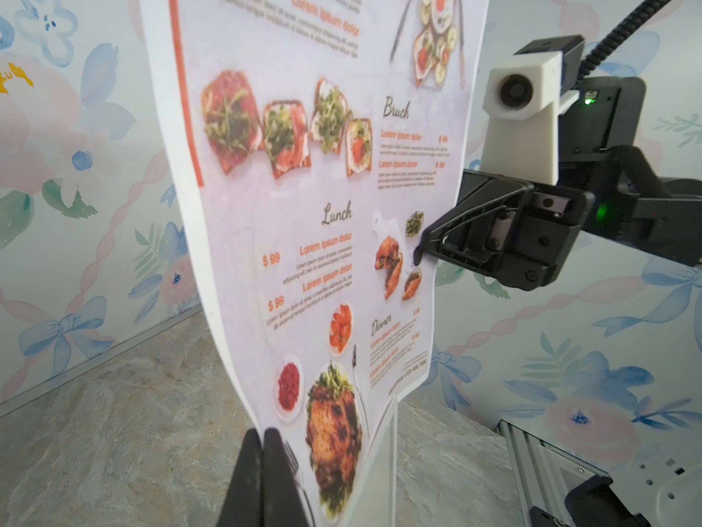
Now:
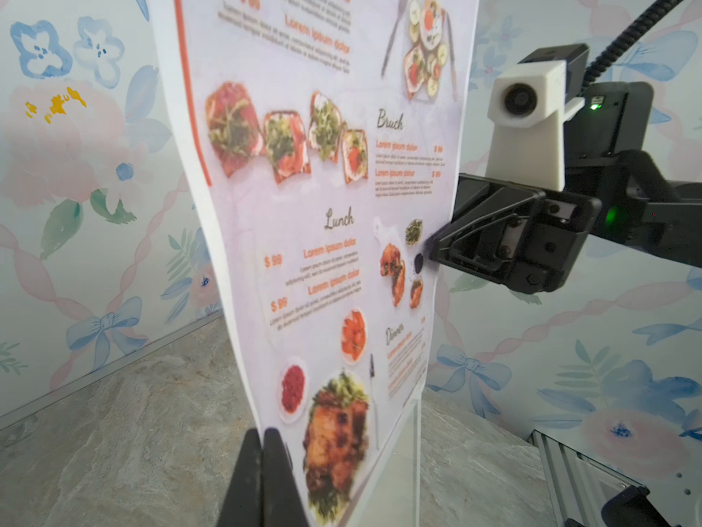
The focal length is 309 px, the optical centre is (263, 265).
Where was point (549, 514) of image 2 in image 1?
[516, 503]
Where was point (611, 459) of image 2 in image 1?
[570, 445]
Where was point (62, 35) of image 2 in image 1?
[1, 2]
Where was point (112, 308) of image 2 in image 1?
[72, 310]
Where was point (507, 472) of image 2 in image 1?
[477, 463]
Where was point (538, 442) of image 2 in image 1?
[505, 432]
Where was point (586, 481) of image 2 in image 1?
[548, 468]
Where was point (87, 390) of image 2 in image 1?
[44, 400]
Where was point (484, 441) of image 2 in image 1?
[455, 433]
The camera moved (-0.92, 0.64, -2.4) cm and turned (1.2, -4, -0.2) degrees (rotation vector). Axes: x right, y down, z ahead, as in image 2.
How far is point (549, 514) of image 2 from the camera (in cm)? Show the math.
Same point in image 1: (516, 503)
Lens distortion: small, but non-square pixels can throw off triangulation
Estimated depth ≈ 50.3 cm
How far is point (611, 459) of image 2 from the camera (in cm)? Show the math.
Same point in image 1: (570, 445)
Lens distortion: small, but non-square pixels can throw off triangulation
Estimated depth ≈ 62.0 cm
